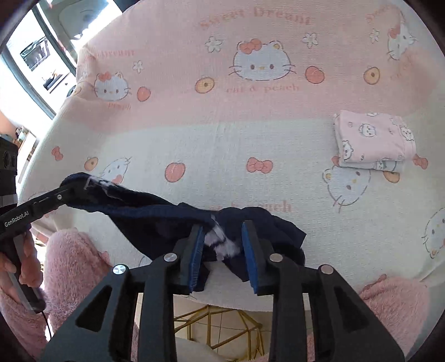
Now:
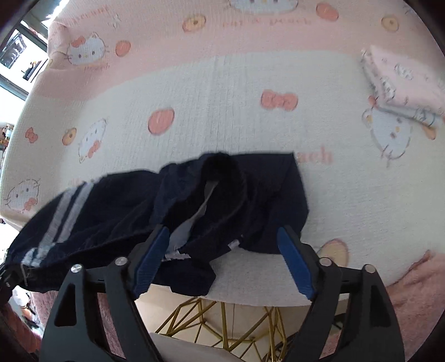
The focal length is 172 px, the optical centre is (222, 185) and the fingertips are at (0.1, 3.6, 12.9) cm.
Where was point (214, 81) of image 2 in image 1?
[216, 145]
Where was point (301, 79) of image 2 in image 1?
[279, 147]
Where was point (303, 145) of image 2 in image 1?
[271, 199]
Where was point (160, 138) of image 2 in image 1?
[174, 185]
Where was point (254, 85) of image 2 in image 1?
[243, 152]
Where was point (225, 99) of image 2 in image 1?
[222, 162]
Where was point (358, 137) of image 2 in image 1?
[316, 192]
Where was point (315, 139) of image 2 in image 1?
[280, 194]
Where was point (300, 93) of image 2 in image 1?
[276, 158]
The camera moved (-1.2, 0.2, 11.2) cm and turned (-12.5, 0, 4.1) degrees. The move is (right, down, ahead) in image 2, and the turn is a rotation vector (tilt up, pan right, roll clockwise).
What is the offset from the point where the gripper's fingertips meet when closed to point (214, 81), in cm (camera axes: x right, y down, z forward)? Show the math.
Same point in image 1: (216, 145)
Lens distortion: too large to triangulate
Depth ≈ 25.4 cm
Right of the camera ≈ -1.4 cm
Down from the camera ≈ -17.8 cm
Offset = (right, down, depth) - fingertips = (-1.4, -17.8, 25.4) - (0.1, 3.6, 12.9) = (-1.5, -21.4, 12.5) cm
Between the fingers? no
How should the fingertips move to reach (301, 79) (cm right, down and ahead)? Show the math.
Same point in image 1: (279, 147)
Lens distortion: too large to triangulate
Depth ≈ 21.2 cm
Right of the camera ≈ 12.5 cm
Down from the camera ≈ -16.7 cm
Offset = (right, down, depth) - fingertips = (12.5, -16.7, 21.2) - (0.1, 3.6, 12.9) = (12.4, -20.3, 8.3) cm
Between the fingers? no
